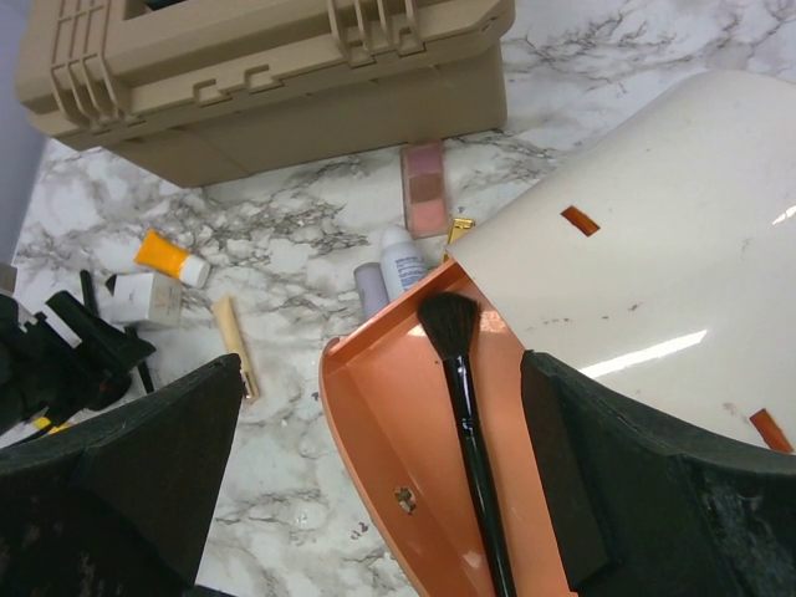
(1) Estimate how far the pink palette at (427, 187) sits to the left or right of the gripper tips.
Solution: right 3.4 cm
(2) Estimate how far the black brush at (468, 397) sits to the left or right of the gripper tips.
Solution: right 4.3 cm
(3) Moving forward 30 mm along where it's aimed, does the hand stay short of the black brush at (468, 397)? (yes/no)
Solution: yes
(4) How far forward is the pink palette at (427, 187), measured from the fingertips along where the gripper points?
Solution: around 34.2 cm
